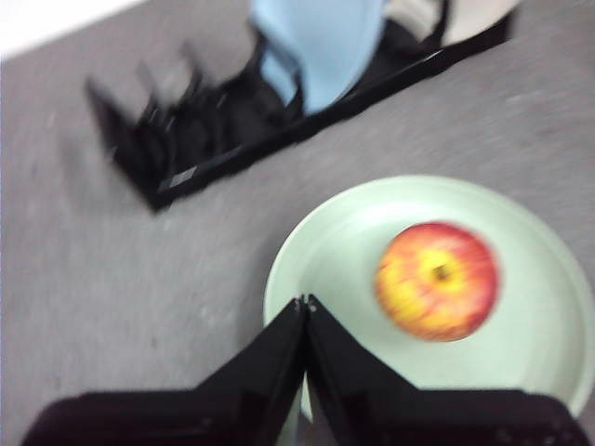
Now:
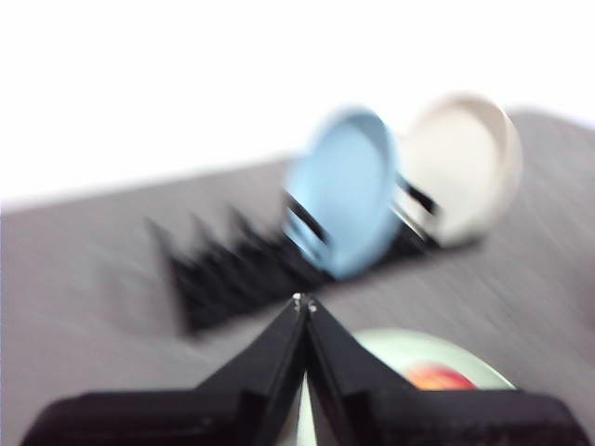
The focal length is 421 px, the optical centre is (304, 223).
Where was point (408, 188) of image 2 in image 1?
out of view
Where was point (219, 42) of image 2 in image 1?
out of view
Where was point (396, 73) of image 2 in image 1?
out of view
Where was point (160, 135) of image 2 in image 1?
out of view
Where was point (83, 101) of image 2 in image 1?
out of view
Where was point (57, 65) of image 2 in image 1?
out of view
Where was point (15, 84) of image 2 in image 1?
out of view
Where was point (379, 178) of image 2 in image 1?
out of view
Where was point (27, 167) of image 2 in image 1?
out of view
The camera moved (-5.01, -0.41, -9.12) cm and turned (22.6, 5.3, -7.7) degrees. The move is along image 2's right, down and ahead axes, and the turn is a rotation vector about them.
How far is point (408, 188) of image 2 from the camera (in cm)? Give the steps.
Same point in image 1: out of view, so can't triangulate
Estimated depth ≈ 56.3 cm
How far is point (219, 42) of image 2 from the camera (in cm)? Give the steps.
Same point in image 1: out of view, so can't triangulate
Estimated depth ≈ 70.8 cm
